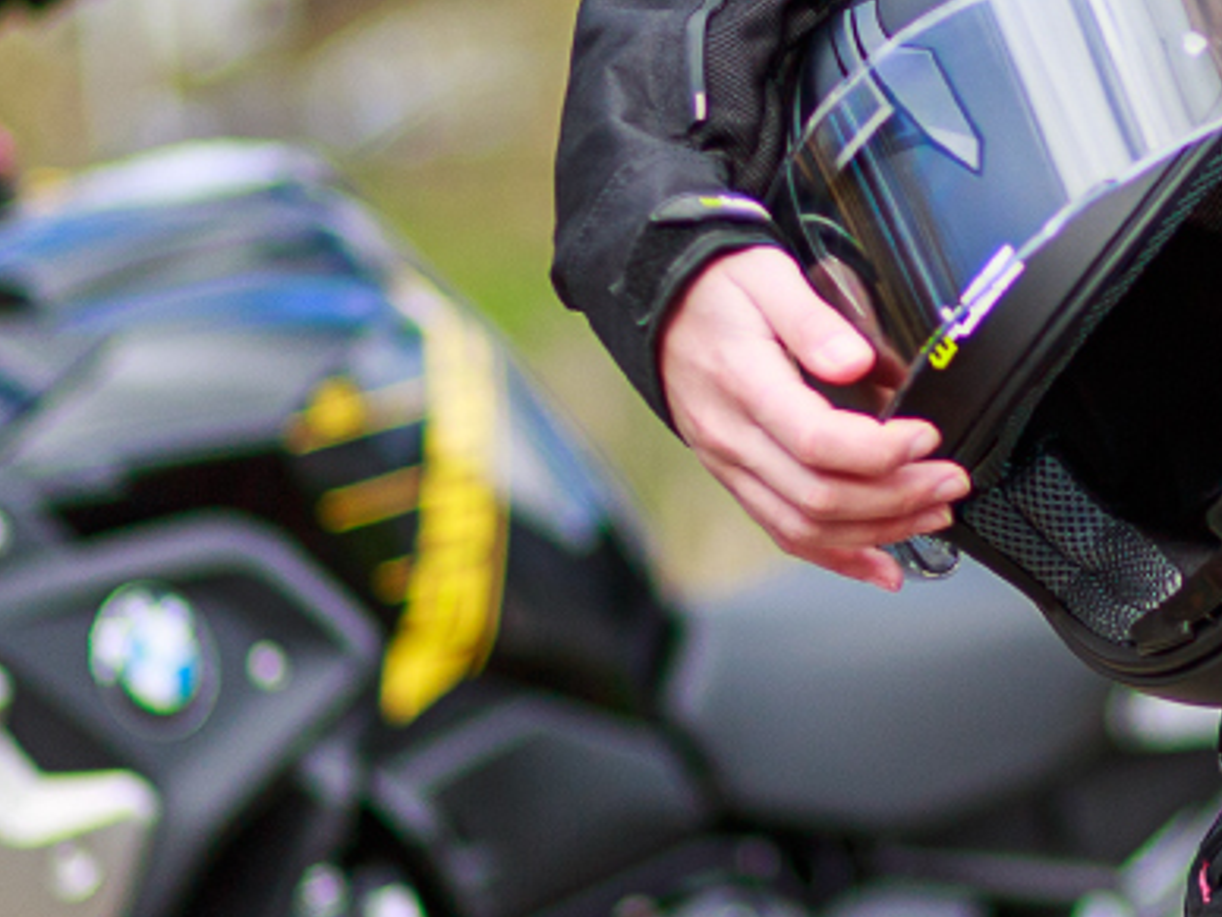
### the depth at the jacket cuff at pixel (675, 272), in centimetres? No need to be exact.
about 107cm

